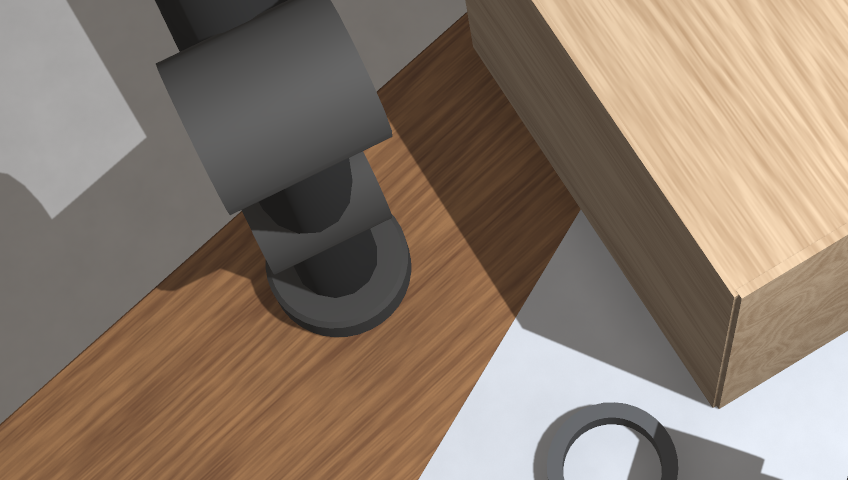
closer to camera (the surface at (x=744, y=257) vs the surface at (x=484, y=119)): the surface at (x=744, y=257)
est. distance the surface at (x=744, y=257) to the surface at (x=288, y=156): 0.39 m
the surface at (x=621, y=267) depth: 1.60 m
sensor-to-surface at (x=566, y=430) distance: 1.55 m
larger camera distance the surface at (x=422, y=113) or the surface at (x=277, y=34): the surface at (x=422, y=113)
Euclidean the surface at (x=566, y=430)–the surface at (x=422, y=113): 0.30 m
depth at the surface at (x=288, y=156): 1.02 m
